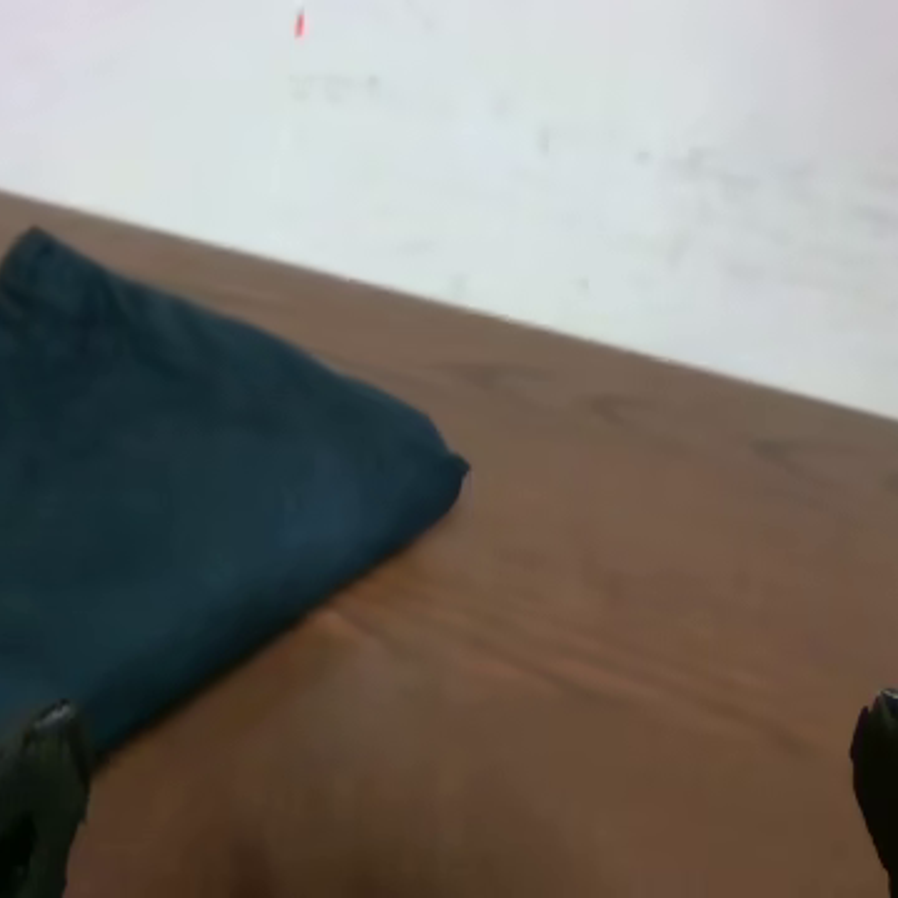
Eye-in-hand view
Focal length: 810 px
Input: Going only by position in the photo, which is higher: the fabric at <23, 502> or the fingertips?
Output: The fabric at <23, 502>
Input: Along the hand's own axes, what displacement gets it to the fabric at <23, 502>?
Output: Left by 16.8 centimetres / down by 7.8 centimetres / forward by 19.1 centimetres
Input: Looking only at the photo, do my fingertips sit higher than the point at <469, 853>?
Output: Yes
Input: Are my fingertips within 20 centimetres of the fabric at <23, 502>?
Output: No
